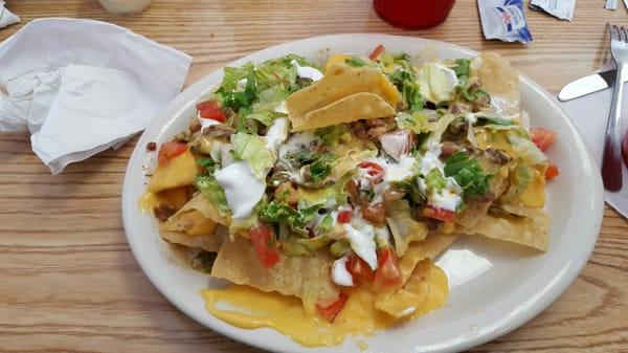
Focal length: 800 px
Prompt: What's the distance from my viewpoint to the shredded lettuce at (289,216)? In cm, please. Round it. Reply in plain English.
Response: From the lens, the shredded lettuce at (289,216) is about 51 cm away.

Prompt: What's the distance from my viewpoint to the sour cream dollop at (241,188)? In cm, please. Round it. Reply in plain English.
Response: From the lens, the sour cream dollop at (241,188) is about 52 cm away.

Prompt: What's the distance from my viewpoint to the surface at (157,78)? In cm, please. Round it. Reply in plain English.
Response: From the lens, the surface at (157,78) is about 67 cm away.

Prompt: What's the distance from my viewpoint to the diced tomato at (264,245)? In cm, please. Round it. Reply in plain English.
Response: From the lens, the diced tomato at (264,245) is about 52 cm away.

